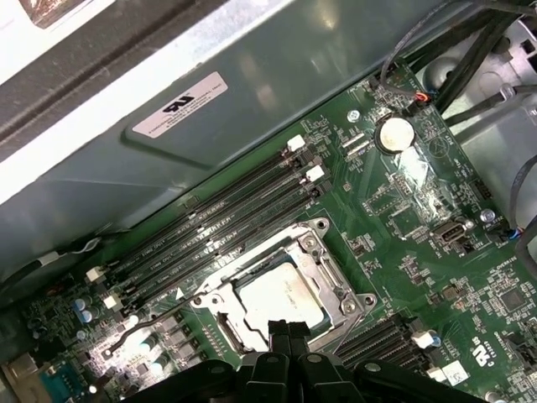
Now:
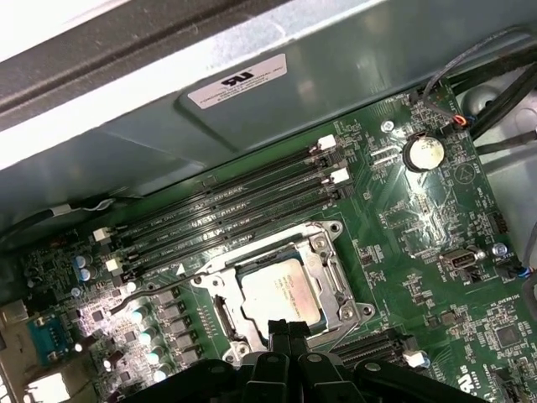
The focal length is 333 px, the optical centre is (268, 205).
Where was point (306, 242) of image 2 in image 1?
[296, 244]
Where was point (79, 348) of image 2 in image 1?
[93, 390]
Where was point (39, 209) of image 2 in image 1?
[26, 262]
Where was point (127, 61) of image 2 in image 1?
[48, 114]
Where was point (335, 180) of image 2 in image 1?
[311, 179]
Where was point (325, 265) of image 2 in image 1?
[318, 263]
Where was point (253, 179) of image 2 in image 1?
[233, 192]
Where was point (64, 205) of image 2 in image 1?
[51, 253]
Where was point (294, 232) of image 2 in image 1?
[282, 236]
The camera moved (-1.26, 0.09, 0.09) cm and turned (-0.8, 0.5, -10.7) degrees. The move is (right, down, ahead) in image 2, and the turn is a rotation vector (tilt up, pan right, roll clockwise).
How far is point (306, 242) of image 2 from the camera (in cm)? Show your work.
Match in image 1: (296, 244)
Lens distortion: small
Without the rotation = (296, 244) rotated by (0.8, -0.5, 10.7) degrees = (286, 244)
Shift in x = 286 − 306 = -20 px
Pixels from centre = 286 − 268 = 18 px
Depth = (focal length × move right − pixels from centre × move ahead) ÷ shift = (333 × (-1.26) − 18 × 0.09) ÷ (-20) = (-419.58 − 1.62) ÷ (-20) = -421.2 ÷ (-20) = 21.1 cm
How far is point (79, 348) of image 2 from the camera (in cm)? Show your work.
Match in image 1: (93, 390)
Lens distortion: small
Without the rotation = (93, 390) rotated by (0.8, -0.5, 10.7) degrees = (60, 349)
Shift in x = 60 − 79 = -19 px
Pixels from centre = 60 − 268 = -208 px
Depth = (focal length × move right − pixels from centre × move ahead) ÷ shift = (333 × (-1.26) − (-208) × 0.09) ÷ (-19) = (-419.58 − (-18.72)) ÷ (-19) = -400.86 ÷ (-19) = 21.1 cm
